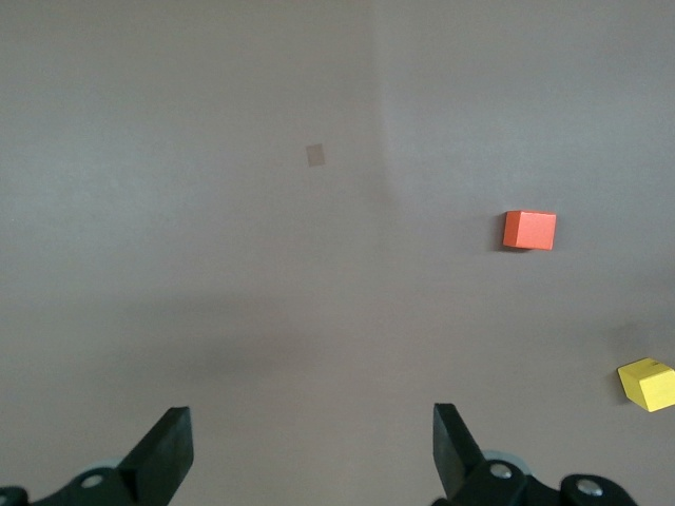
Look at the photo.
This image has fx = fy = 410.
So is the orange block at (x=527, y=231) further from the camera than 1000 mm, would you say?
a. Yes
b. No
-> b.
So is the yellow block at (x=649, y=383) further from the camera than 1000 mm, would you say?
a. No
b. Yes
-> a.
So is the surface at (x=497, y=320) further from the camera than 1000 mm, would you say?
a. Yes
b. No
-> b.
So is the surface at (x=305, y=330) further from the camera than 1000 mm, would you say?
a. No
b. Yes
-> a.
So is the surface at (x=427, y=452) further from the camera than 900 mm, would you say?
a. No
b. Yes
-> a.
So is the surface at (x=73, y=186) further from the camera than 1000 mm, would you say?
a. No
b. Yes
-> a.
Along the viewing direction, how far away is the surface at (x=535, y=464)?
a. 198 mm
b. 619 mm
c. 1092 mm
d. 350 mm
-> b.
